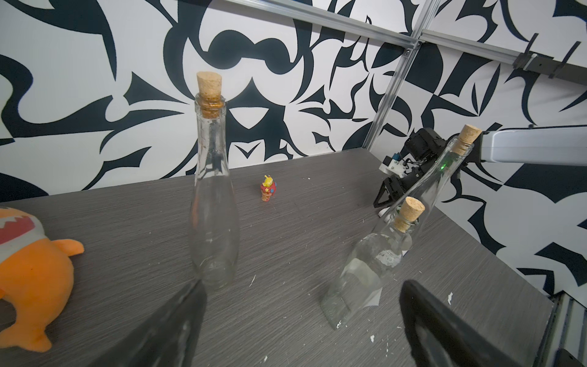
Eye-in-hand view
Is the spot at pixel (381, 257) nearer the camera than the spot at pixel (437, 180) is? Yep
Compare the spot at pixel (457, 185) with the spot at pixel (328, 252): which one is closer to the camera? The spot at pixel (328, 252) is in front.
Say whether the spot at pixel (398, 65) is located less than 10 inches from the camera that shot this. Nope
